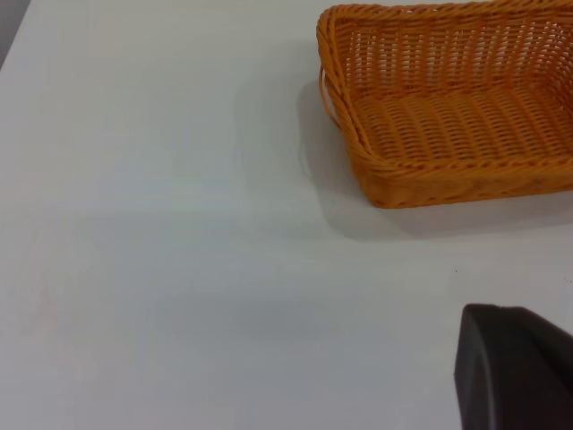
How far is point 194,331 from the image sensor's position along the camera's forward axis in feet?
1.262

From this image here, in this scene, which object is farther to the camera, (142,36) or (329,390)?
(142,36)

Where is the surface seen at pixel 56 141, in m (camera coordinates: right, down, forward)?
(-0.204, -0.069, 0.480)

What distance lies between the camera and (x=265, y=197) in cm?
45.3

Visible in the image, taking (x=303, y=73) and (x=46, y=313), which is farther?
(x=303, y=73)

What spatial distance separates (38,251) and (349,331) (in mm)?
240

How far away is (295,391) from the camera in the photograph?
36.3cm

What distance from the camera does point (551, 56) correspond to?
1.799 ft

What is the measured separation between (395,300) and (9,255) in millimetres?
289

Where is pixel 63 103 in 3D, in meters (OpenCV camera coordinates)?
(-0.210, -0.108, 0.507)

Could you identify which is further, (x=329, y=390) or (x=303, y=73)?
(x=303, y=73)

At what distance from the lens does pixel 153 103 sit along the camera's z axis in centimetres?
51.0

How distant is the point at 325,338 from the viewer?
0.386 m

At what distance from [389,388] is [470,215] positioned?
0.161m

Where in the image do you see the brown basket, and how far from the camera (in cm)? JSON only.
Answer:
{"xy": [448, 107], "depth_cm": 53.2}

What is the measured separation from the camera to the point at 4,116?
0.494m

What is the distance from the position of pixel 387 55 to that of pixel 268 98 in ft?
0.393

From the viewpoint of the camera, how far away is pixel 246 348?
0.379 m
